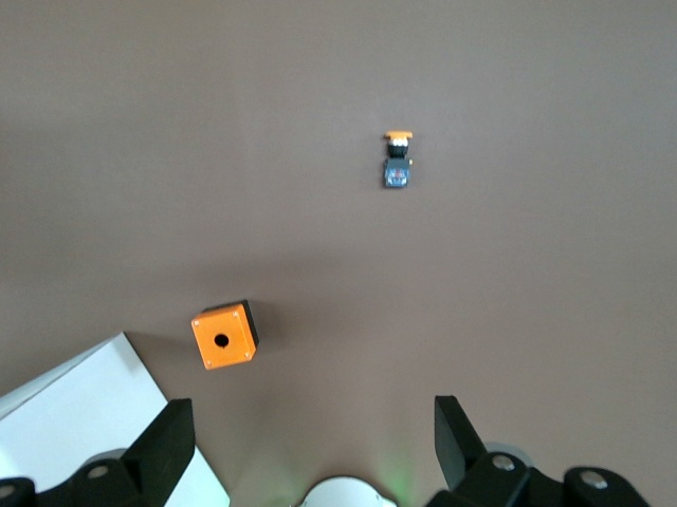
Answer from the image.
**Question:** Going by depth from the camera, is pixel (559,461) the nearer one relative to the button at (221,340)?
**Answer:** No

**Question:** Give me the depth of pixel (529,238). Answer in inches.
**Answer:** 25.0 in

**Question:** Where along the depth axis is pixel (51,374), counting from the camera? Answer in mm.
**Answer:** 625 mm

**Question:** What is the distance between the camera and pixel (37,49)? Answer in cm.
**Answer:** 58.3 cm

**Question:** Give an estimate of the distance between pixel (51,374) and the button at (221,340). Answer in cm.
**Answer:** 27.7 cm

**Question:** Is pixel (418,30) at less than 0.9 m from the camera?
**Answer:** Yes

